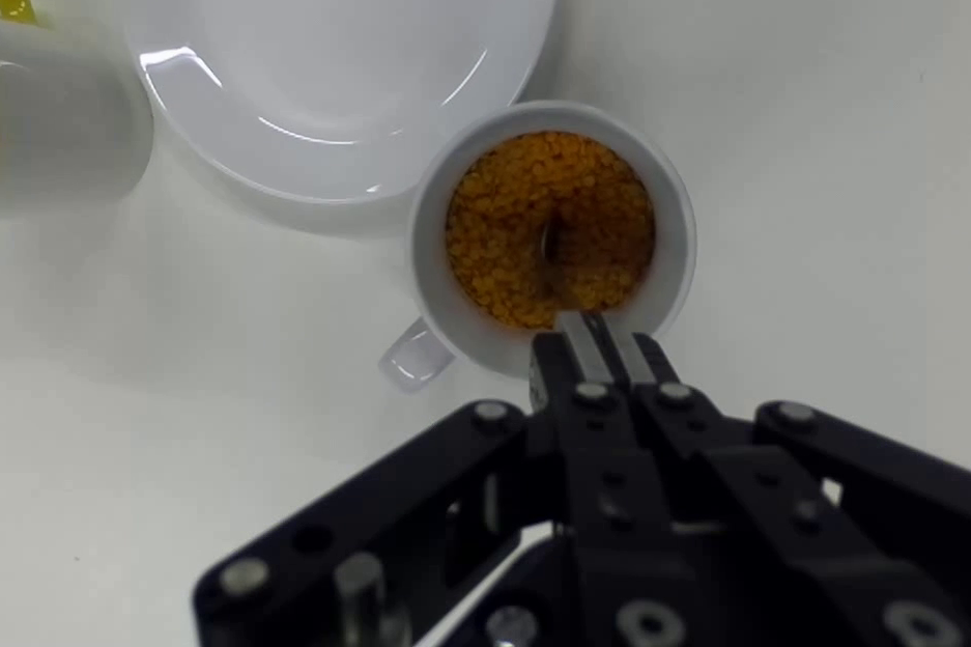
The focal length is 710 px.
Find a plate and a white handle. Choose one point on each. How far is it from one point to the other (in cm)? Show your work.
Plate: at (335, 21), depth ≈ 31.0 cm
White handle: at (418, 355), depth ≈ 31.6 cm
Gap in the image plane ≈ 15.1 cm
Depth gap = 31.6 - 31.0 = 0.6 cm
Straight-line distance = √(gap in the image plane² + depth gap²) = √(15.1² + 0.6²) = 15.1 cm
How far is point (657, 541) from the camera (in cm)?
8.0
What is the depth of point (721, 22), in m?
0.289
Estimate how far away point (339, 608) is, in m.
0.084
